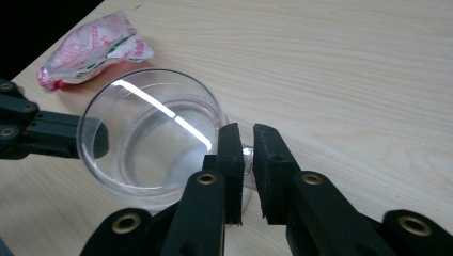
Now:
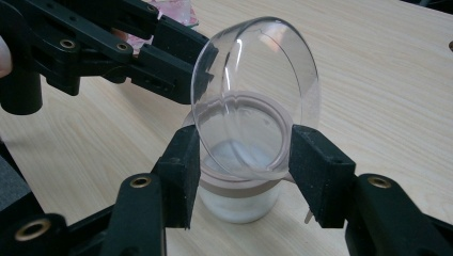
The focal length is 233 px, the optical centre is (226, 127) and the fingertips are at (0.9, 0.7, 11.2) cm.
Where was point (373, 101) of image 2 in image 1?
[336, 64]
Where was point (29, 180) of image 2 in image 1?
[5, 239]
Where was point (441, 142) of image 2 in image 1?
[415, 89]
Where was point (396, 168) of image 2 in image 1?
[371, 129]
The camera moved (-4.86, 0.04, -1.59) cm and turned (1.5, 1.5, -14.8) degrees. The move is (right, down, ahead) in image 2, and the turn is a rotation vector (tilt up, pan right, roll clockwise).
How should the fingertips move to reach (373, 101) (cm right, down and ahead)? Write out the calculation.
Same point in image 1: (336, 64)
Lens distortion: small
Without the rotation = (336, 64) rotated by (-1.5, -1.5, 14.8) degrees = (340, 100)
Disparity in x = 340 − 373 = -33 px
Pixels from centre = 340 − 226 = 114 px
Depth = (focal length × move right − pixels from centre × move ahead) / disparity = (233 × (-4.86) − 114 × (-1.59)) / (-33) = (-1132.38 − (-181.26)) / (-33) = -951.12 / (-33) = 28.8 cm
Right of the camera ≈ 18.4 cm
Down from the camera ≈ -3.2 cm
From the fingertips = (right, down, depth) − fingertips = (18.4, -3.2, 28.8) − (0.9, 0.7, 11.2) = (17.5, -3.9, 17.6) cm
If I closed now, would that point be between the fingertips? no
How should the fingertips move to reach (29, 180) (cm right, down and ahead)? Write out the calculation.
Same point in image 1: (5, 239)
Lens distortion: small
Without the rotation = (5, 239) rotated by (-1.5, -1.5, 14.8) degrees = (-32, 186)
Disparity in x = -32 − 29 = -61 px
Pixels from centre = -32 − 226 = -258 px
Depth = (focal length × move right − pixels from centre × move ahead) / disparity = (233 × (-4.86) − (-258) × (-1.59)) / (-61) = (-1132.38 − 410.22) / (-61) = -1542.6 / (-61) = 25.3 cm
Right of the camera ≈ -21.6 cm
Down from the camera ≈ 5.8 cm
From the fingertips = (right, down, depth) − fingertips = (-21.6, 5.8, 25.3) − (0.9, 0.7, 11.2) = (-22.5, 5.1, 14.1) cm
If I closed now, would that point be between the fingertips? no
